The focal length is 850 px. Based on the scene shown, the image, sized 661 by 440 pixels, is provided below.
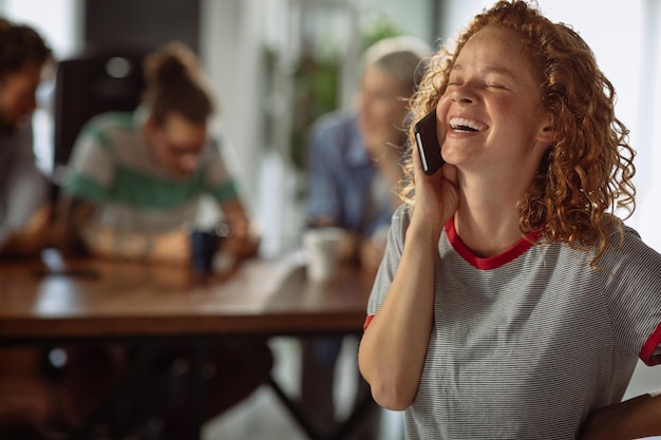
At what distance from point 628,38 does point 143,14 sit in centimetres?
343

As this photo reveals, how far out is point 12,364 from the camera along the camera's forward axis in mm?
2600

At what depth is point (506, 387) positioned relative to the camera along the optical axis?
105 centimetres

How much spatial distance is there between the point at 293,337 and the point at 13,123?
1.37 m

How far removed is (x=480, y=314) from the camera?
1082 mm

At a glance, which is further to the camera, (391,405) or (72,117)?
(72,117)

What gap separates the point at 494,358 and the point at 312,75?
5.71 meters

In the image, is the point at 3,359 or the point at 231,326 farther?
the point at 3,359

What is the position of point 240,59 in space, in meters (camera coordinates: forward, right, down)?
(6.32, -0.67, -1.19)

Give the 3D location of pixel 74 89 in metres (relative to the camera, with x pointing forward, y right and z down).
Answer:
(3.95, -1.19, -0.61)

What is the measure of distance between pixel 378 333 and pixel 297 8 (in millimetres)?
5726

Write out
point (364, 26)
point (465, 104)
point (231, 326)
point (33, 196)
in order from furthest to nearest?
point (364, 26), point (33, 196), point (231, 326), point (465, 104)

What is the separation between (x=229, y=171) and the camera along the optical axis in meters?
3.19

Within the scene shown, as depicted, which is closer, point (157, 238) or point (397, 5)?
point (157, 238)

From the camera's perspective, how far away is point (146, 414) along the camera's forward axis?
2969 millimetres

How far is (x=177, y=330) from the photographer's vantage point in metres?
1.95

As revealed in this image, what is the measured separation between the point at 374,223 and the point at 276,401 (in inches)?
61.6

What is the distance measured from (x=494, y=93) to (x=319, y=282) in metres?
1.38

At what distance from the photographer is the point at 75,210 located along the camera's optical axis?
2.79m

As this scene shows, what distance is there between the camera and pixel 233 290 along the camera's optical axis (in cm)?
222

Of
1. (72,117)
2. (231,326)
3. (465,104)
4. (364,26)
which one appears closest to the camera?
(465,104)

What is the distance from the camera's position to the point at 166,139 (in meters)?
2.90

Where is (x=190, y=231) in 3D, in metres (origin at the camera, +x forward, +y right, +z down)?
(2.52, -0.41, 0.03)
